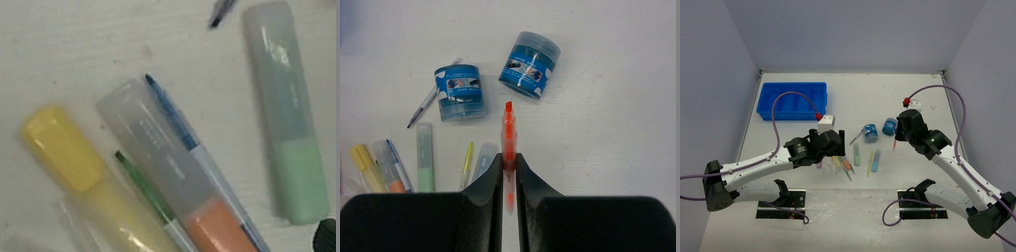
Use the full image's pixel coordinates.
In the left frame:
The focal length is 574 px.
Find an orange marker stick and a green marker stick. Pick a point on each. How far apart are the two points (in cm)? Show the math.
Orange marker stick: at (185, 181), depth ≈ 28.8 cm
Green marker stick: at (286, 114), depth ≈ 29.6 cm
Difference in the image plane ≈ 6.2 cm
Depth difference = 29.6 - 28.8 = 0.8 cm
Straight-line distance = sqrt(difference in the image plane^2 + depth difference^2) = sqrt(6.2^2 + 0.8^2) = 6.3 cm
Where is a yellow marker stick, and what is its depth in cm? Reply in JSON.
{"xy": [97, 202], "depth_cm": 28.3}
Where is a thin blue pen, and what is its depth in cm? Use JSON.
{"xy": [160, 96], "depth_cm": 29.2}
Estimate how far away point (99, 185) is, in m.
0.28
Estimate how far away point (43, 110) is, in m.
0.28
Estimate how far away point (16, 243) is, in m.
0.29
